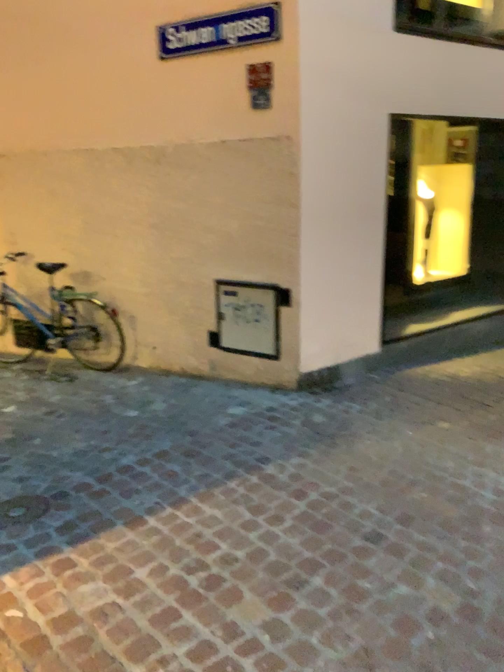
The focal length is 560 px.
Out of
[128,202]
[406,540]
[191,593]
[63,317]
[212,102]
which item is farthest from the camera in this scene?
[63,317]

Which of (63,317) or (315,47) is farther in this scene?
(63,317)

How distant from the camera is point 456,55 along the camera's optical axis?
4074 millimetres

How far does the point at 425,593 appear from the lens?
1.95 metres

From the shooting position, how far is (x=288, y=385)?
12.9 ft

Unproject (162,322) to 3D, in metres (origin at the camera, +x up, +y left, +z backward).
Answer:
(0.05, 0.70, -4.45)

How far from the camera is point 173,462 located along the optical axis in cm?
294

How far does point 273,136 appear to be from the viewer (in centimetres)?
358

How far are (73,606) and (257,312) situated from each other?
2.40m

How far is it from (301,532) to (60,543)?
0.97 meters

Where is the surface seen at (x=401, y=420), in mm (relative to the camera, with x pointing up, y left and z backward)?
(-562, -927, -3455)

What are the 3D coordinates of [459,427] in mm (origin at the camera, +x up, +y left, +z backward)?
(-594, -1248, -3361)

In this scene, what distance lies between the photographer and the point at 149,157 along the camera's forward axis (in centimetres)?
413

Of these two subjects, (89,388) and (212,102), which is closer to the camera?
(212,102)

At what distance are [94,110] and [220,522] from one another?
3326 millimetres

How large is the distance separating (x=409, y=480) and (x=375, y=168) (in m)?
2.18

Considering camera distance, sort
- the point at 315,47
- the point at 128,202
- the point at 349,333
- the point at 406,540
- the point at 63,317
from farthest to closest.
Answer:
the point at 63,317 > the point at 128,202 > the point at 349,333 > the point at 315,47 > the point at 406,540

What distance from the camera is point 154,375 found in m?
4.51

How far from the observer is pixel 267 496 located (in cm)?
259

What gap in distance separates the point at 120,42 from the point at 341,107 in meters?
1.69

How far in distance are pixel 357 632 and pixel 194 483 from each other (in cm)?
115

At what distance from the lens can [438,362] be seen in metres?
4.48

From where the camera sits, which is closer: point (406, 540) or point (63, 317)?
point (406, 540)
